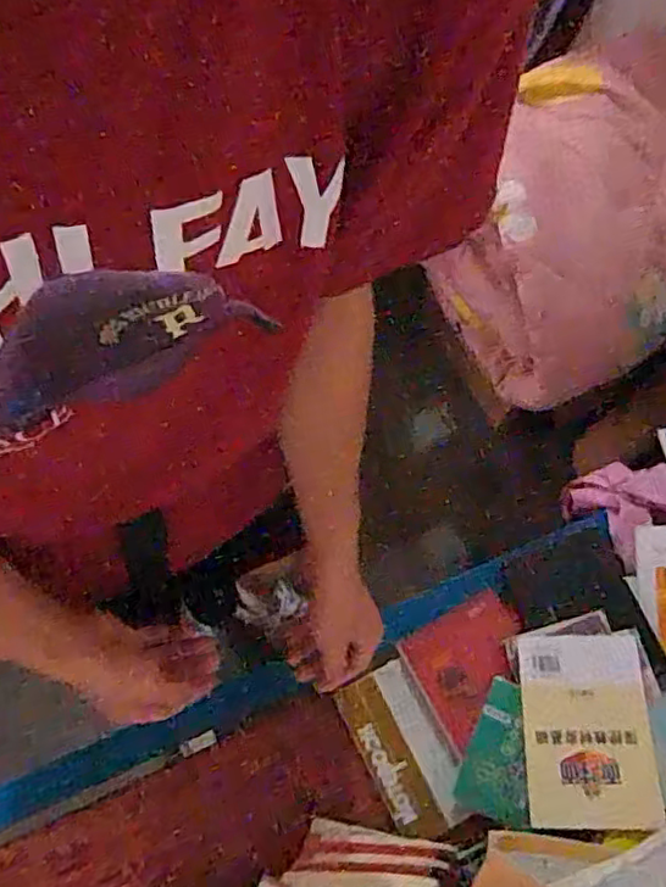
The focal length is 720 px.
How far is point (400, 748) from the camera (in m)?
0.874
